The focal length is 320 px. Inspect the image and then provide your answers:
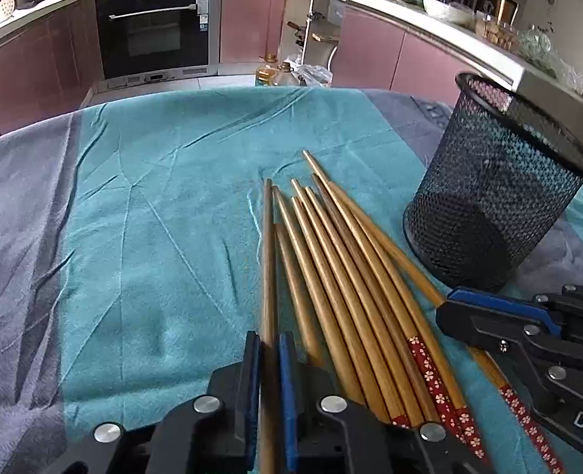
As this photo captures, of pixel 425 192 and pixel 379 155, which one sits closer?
pixel 425 192

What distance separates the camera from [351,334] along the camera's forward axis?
0.433ft

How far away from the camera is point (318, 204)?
7.28 inches

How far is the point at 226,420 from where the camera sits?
7.2cm

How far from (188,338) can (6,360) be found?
0.091 m

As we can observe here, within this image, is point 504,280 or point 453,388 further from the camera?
point 504,280

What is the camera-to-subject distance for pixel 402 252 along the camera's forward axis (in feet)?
0.556

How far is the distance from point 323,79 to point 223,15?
996 mm

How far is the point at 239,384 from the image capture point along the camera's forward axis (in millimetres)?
86

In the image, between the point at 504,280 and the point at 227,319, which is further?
the point at 504,280

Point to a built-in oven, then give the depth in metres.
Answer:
(154, 32), 1.675 metres

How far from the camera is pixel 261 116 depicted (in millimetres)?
245

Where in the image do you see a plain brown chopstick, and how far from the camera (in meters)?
(268, 257), 0.155 meters

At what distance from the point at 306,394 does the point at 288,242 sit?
3.60 inches

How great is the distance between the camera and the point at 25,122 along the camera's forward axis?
0.846 m

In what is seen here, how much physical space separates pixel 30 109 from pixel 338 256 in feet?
4.473

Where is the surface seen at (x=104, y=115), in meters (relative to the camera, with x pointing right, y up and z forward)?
(-0.145, 0.100, 0.211)

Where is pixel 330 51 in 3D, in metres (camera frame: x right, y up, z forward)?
(0.203, 0.911, 1.389)

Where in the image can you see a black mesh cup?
[495,205]

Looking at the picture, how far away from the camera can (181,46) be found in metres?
1.827
